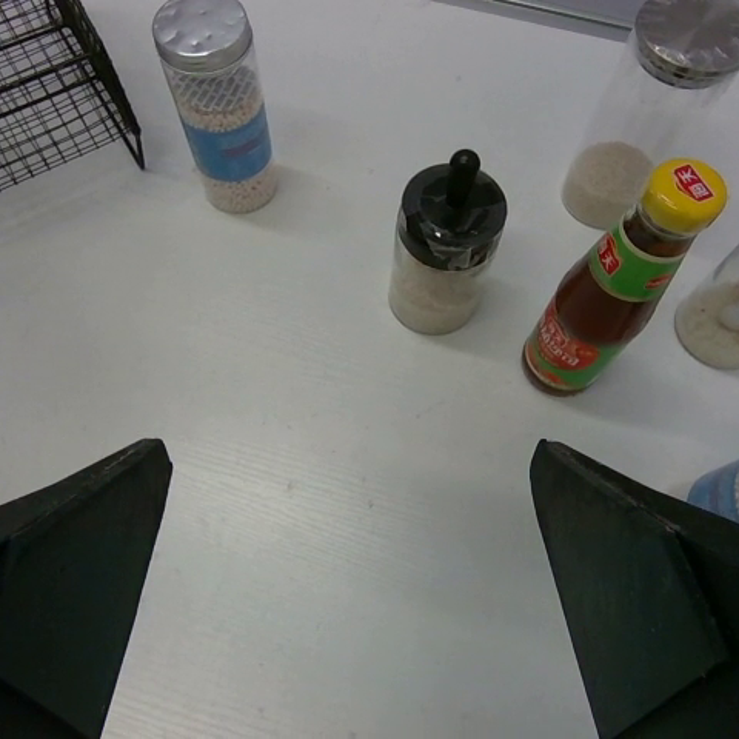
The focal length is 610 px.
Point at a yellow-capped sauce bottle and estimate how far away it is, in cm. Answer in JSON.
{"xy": [608, 293], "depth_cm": 30.5}
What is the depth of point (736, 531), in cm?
8.7
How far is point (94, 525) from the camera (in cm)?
10.8
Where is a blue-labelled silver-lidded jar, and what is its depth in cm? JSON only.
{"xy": [202, 37], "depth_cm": 34.7}
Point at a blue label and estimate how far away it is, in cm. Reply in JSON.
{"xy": [236, 154], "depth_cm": 41.9}
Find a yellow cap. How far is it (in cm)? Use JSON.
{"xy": [684, 199], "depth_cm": 25.1}
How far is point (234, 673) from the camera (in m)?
0.351
